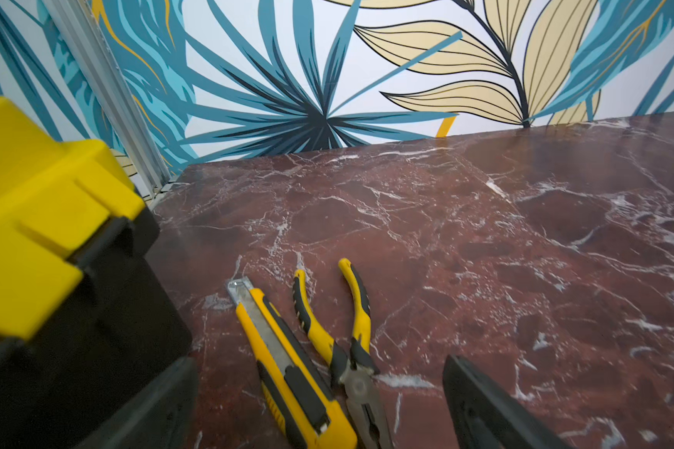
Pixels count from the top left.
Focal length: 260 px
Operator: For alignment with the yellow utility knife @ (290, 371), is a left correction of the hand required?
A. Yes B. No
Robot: A.
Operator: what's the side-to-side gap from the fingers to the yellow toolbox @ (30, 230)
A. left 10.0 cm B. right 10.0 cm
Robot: A.
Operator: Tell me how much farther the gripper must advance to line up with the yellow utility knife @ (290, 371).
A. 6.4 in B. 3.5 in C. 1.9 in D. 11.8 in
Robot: C.
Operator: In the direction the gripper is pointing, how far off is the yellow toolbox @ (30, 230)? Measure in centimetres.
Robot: 1.6 cm
